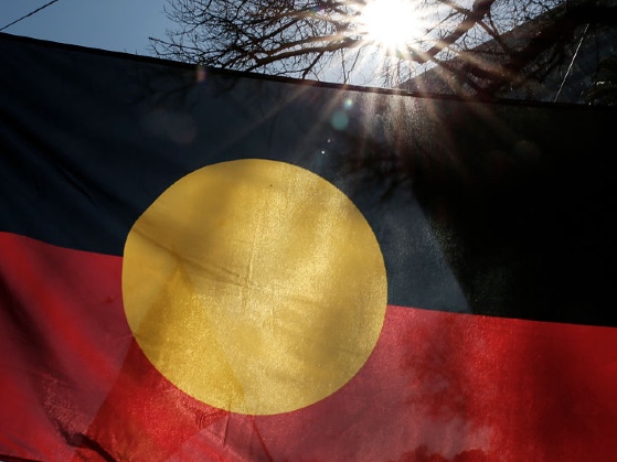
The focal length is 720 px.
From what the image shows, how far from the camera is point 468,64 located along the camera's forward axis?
659 centimetres

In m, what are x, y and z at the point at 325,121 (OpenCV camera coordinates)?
(0.07, -0.47, 3.10)

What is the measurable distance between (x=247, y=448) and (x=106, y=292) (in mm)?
824

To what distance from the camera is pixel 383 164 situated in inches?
120

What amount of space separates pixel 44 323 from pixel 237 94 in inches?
48.9

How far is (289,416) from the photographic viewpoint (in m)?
2.65

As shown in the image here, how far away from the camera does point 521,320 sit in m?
2.83

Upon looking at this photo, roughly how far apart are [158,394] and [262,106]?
4.18 feet

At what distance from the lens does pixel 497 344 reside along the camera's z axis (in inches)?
110

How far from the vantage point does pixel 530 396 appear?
268 cm

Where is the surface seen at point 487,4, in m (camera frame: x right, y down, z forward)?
(1.60, -2.03, 6.49)

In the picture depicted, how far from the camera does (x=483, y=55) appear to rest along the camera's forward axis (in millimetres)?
6602

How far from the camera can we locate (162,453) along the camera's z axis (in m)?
2.61

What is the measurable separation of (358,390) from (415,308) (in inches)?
16.3

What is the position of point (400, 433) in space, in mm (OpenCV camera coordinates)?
(335, 743, 2655)

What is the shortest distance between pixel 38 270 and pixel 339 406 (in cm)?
131

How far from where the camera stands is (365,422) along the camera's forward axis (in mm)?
2661

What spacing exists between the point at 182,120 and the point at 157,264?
0.64 meters
